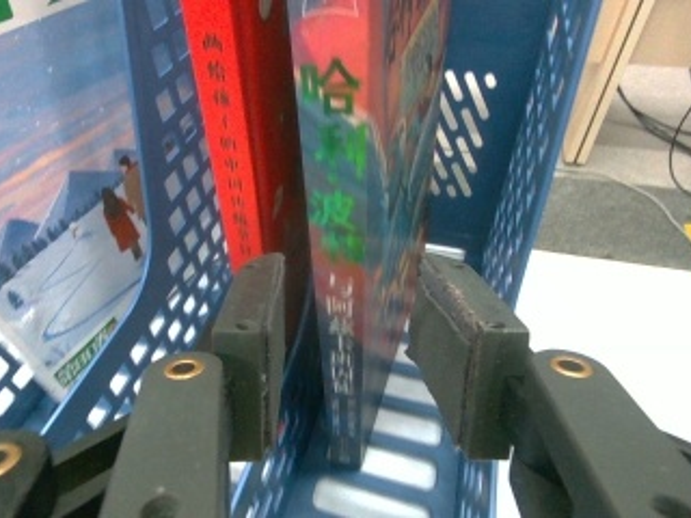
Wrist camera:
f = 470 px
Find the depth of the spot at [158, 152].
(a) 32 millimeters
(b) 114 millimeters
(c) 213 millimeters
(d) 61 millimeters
(c) 213 millimeters
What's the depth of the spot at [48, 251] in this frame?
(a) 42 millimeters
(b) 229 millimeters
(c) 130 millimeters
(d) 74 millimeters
(b) 229 millimeters
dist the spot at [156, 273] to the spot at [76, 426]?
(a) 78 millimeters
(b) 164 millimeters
(a) 78 millimeters
